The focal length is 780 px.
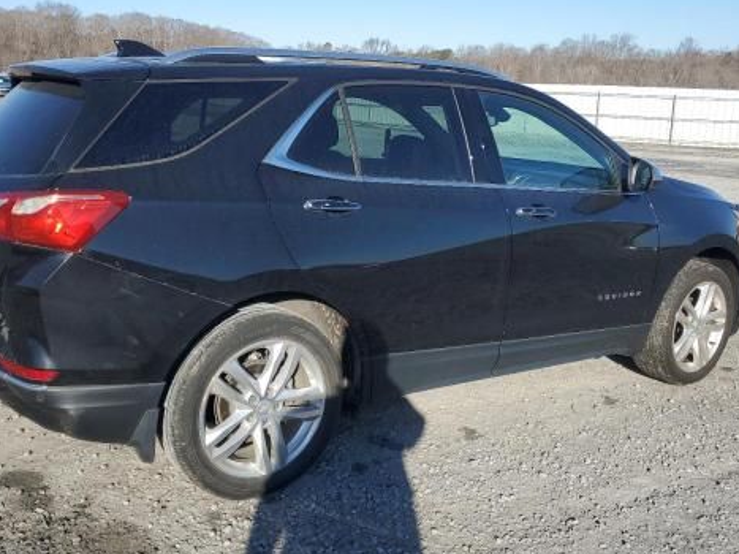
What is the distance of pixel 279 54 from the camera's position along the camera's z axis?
3.65 m

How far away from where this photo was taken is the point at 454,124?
3834 millimetres

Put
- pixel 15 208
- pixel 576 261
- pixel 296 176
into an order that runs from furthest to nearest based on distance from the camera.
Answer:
pixel 576 261 > pixel 296 176 > pixel 15 208

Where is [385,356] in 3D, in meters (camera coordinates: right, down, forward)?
(0.07, 0.37, 3.59)

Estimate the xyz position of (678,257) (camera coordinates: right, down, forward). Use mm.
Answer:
(1795, -117, 4634)

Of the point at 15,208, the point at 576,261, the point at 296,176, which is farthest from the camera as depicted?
the point at 576,261

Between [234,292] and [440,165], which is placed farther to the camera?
[440,165]

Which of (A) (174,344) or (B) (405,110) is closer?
(A) (174,344)

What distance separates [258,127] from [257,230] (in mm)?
455

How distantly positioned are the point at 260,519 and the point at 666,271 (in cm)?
279

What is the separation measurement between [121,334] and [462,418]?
81.0 inches

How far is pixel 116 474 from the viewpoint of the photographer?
3445 millimetres

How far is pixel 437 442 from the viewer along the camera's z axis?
3940 millimetres

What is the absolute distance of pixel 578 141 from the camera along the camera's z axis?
436 cm

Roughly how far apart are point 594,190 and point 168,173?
240 centimetres

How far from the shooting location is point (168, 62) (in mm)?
3202

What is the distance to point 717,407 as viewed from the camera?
4.63 m

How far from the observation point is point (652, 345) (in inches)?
187

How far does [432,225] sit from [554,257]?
0.81m

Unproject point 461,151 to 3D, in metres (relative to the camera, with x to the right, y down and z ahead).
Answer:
(0.45, -0.62, 3.81)

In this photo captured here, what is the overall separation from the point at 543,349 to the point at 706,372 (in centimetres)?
147

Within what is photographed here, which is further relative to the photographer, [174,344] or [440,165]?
[440,165]

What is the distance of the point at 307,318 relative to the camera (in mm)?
3294
